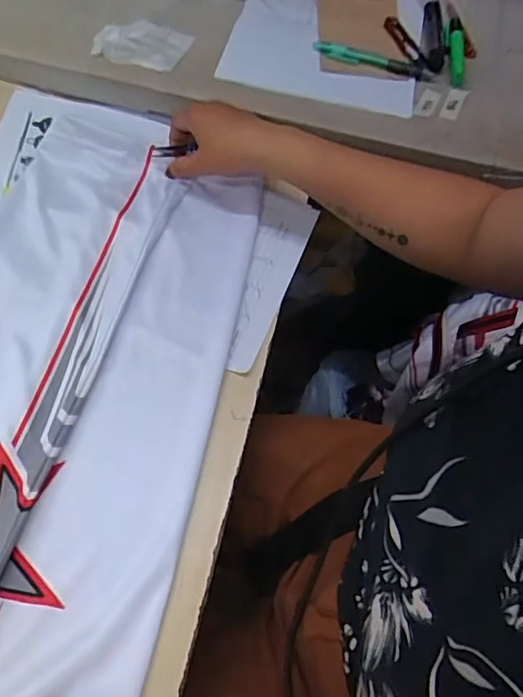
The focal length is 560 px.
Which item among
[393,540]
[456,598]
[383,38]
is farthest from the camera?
[383,38]

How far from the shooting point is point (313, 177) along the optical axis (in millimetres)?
506

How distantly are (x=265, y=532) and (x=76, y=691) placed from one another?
0.692 ft

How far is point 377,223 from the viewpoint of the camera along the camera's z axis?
0.501 meters

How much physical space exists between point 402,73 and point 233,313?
35.7 cm

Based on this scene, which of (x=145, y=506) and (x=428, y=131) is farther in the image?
(x=428, y=131)

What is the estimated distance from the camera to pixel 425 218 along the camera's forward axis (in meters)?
0.482

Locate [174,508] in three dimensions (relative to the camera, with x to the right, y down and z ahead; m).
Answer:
(-0.067, 0.124, 0.430)

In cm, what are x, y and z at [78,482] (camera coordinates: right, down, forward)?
(-13.8, 10.2, 42.1)

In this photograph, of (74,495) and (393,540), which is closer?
(393,540)

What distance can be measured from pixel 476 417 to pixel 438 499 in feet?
0.152

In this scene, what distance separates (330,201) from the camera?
0.520 meters

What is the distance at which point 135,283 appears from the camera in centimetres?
51.2

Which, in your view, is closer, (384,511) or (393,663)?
(393,663)

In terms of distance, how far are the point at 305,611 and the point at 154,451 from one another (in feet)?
0.541

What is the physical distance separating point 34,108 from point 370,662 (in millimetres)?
619

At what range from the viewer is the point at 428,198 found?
18.92 inches

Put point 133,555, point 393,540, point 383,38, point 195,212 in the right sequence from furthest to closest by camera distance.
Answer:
point 383,38
point 195,212
point 133,555
point 393,540

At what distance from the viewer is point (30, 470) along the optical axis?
41.3 centimetres

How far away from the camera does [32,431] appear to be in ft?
1.431

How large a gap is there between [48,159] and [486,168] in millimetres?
449

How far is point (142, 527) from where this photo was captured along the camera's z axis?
41.8 cm

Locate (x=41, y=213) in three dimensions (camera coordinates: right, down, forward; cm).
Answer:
(-20.9, -12.8, 53.1)
